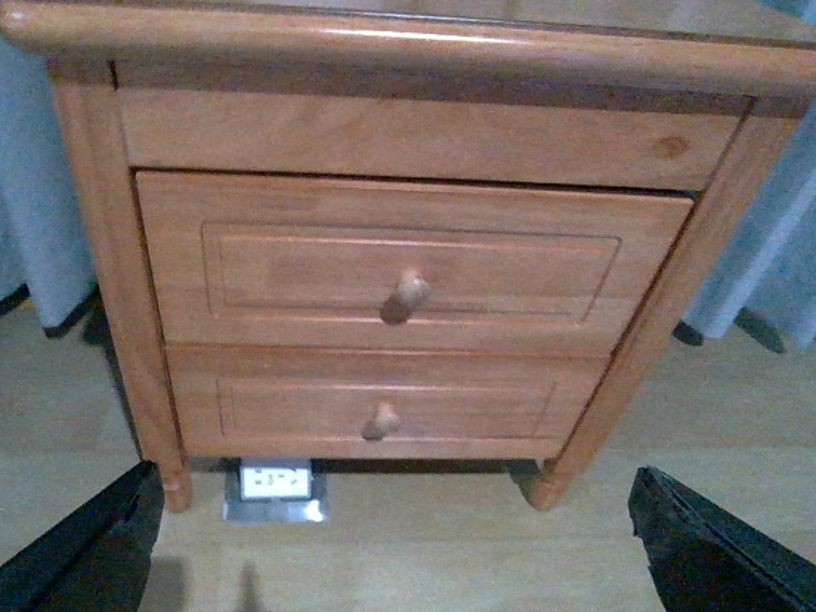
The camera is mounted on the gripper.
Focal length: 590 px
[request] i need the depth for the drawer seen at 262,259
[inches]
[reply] Close to 15.9 in.
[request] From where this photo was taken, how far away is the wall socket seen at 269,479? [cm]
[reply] 66.4 cm or so.
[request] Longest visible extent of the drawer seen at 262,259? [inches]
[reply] Probably 14.2 in.
